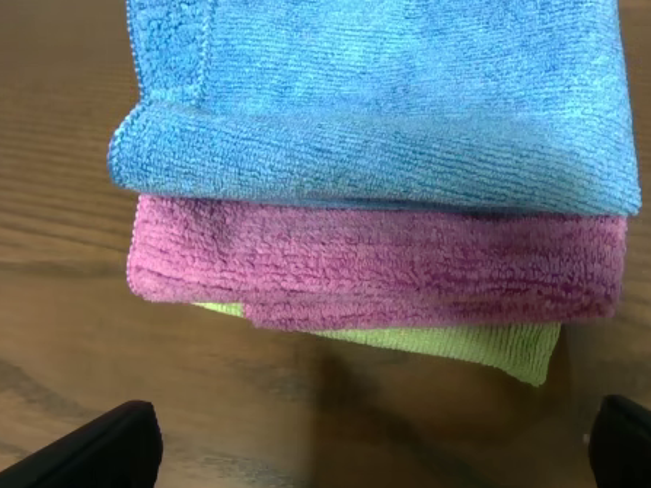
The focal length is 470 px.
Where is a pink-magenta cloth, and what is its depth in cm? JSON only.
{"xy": [322, 268], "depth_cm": 14.4}
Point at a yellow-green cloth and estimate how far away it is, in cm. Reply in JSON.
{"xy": [513, 348], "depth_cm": 16.1}
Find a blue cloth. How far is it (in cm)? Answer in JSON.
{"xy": [407, 99], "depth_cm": 14.2}
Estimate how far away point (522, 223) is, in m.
0.141
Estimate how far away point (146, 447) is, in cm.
9.2
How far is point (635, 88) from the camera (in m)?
0.234
